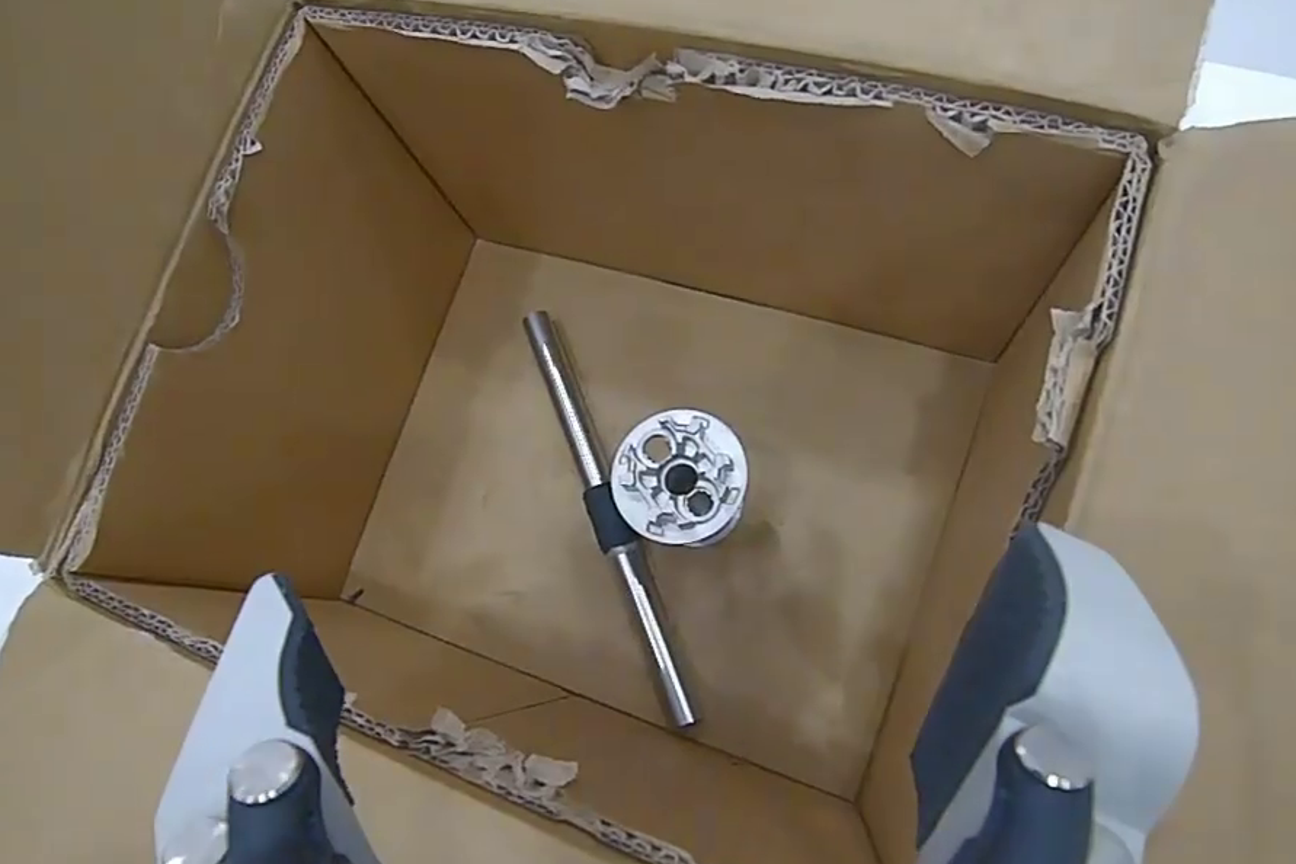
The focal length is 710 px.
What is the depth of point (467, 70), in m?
0.26
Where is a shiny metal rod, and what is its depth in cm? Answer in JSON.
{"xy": [550, 352], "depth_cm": 36.8}
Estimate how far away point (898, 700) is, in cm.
30.8
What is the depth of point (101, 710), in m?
0.22
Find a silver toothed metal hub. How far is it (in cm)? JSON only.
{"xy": [678, 470], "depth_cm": 29.5}
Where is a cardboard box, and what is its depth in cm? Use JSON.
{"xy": [794, 70], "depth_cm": 21.4}
